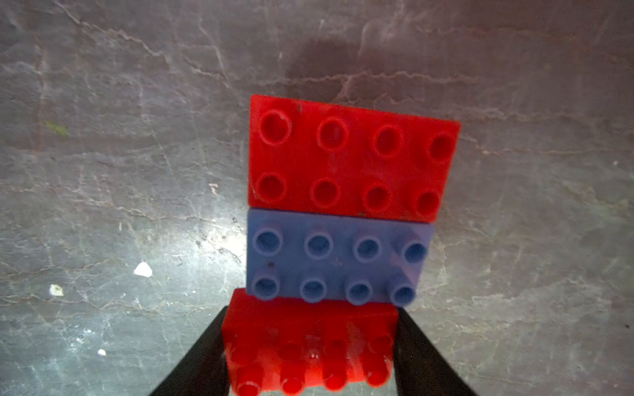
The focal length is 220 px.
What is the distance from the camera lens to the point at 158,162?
102 millimetres

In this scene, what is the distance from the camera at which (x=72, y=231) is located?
10.9 centimetres

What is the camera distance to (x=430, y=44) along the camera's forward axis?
0.095 m

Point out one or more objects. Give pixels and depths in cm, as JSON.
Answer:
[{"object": "flat studded plastic rectangle", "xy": [342, 206], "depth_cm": 7.1}, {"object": "grey stone-patterned table", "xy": [103, 138], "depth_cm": 9.8}, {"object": "end red brick", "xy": [308, 326], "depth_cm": 7.9}]

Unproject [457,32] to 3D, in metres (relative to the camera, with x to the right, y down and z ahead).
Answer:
(0.061, -0.064, 0.094)

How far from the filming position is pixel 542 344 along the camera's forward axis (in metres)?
0.151

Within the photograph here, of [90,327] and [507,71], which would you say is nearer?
[507,71]

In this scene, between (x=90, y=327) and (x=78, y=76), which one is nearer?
(x=78, y=76)

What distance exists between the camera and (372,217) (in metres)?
0.073

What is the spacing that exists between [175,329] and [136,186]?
0.081 meters

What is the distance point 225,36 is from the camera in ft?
0.293

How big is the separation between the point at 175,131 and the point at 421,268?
0.113m

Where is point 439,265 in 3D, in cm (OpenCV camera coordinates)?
(7.2, 3.9, 12.8)

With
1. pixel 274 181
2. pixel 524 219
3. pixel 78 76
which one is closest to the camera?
pixel 274 181

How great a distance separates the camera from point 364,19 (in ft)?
0.297

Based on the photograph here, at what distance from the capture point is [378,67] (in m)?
0.096

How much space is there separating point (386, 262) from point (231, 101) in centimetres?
8.7
